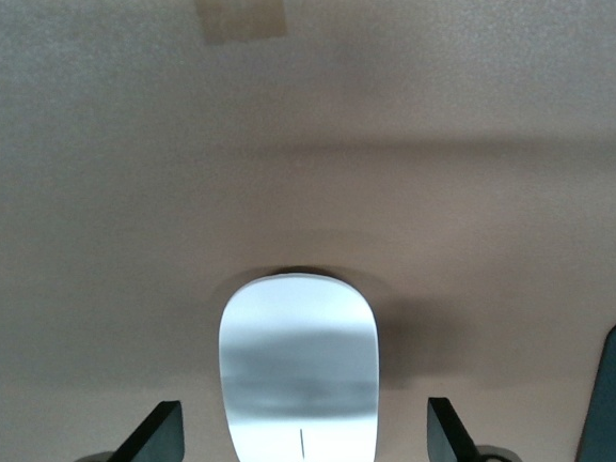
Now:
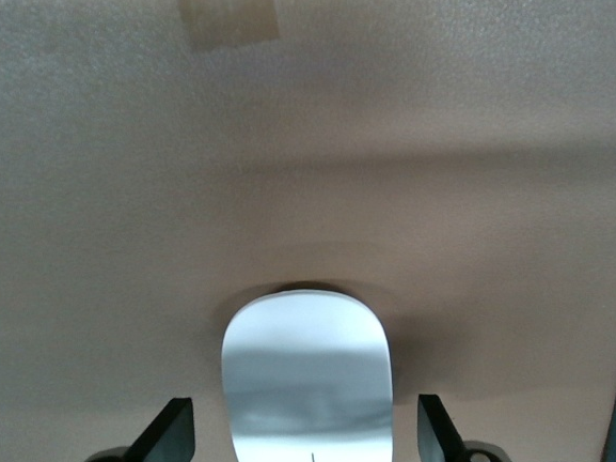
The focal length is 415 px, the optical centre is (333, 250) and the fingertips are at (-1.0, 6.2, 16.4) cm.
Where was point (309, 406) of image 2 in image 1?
[299, 386]
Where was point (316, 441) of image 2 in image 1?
[305, 420]
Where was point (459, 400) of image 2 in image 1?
[444, 388]
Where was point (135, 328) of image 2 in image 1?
[138, 304]
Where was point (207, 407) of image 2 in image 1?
[203, 385]
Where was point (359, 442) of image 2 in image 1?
[346, 421]
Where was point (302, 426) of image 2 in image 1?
[292, 404]
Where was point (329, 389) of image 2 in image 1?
[319, 371]
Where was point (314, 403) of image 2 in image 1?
[304, 384]
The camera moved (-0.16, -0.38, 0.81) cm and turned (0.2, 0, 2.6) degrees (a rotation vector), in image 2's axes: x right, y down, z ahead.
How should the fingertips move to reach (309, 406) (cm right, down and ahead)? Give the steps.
Match in image 1: (299, 386)
Lens distortion: small
With the camera's turn undone = (299, 386) rotated by (-0.2, 0, -2.6) degrees = (305, 389)
Parallax in y = 389 - 406 = -17 px
Pixels from centre = 389 - 250 = 139 px
Depth = (focal length · move down - pixels from centre · move ahead) / parallax = (415 · (-0.38) - 139 · 0.81) / (-17) = (-157.7 - 112.59) / (-17) = -270.29 / (-17) = 15.9 cm
Right of the camera = (x - centre x) · depth / focal length = (309 - 333) · 15.9 / 415 = -0.9 cm
Down from the camera = (y - centre y) · depth / focal length = (406 - 250) · 15.9 / 415 = 6.0 cm
Offset = (right, down, depth) - fingertips = (-0.9, 6.0, 15.9) - (-1.0, 6.2, 16.4) = (0.1, -0.2, -0.5) cm
Between the fingers? yes
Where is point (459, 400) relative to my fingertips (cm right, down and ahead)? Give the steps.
Match in image 1: (444, 388)
Lens distortion: small
With the camera's turn undone = (444, 388) rotated by (-0.2, 0, -2.6) degrees = (450, 384)
Parallax in y = 384 - 400 = -16 px
Pixels from centre = 384 - 250 = 134 px
Depth = (focal length · move down - pixels from centre · move ahead) / parallax = (415 · (-0.38) - 134 · 0.81) / (-16) = (-157.7 - 108.54) / (-16) = -266.24 / (-16) = 16.6 cm
Right of the camera = (x - centre x) · depth / focal length = (459 - 333) · 16.6 / 415 = 5.0 cm
Down from the camera = (y - centre y) · depth / focal length = (400 - 250) · 16.6 / 415 = 6.0 cm
Offset = (right, down, depth) - fingertips = (5.0, 6.0, 16.6) - (-1.0, 6.2, 16.4) = (6.0, -0.2, 0.2) cm
Between the fingers? no
